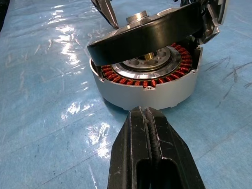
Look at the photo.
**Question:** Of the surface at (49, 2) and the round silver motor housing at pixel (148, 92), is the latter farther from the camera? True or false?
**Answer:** False

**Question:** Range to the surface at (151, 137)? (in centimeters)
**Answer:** In camera coordinates, the surface at (151, 137) has a depth of 7.0 cm.

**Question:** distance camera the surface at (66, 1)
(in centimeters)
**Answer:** The surface at (66, 1) sits 45.5 cm from the camera.

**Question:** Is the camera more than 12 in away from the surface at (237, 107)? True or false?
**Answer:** False

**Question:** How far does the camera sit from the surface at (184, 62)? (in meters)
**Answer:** The distance from the camera to the surface at (184, 62) is 0.127 m.

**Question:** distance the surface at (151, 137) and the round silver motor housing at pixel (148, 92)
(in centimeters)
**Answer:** The surface at (151, 137) and the round silver motor housing at pixel (148, 92) sit about 4.3 cm from each other.

